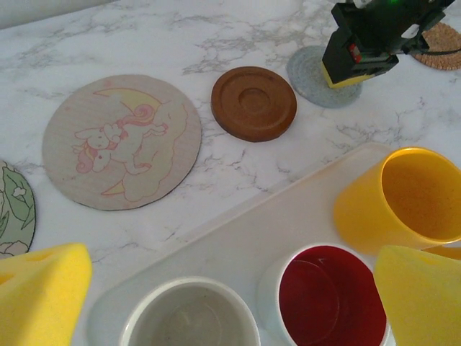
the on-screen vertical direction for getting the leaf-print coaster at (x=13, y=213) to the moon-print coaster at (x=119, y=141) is up
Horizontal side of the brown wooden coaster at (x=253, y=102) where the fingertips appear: left
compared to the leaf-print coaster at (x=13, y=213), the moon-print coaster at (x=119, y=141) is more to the right in this shot.
